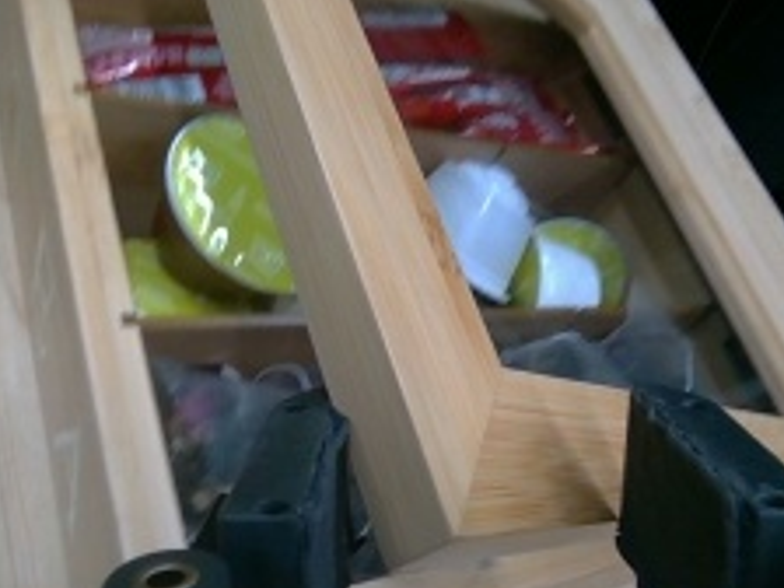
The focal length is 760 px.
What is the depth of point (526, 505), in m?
0.105
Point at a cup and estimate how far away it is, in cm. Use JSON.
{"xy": [481, 204], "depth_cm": 24.7}
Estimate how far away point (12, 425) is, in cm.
21.5
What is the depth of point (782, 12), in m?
1.422
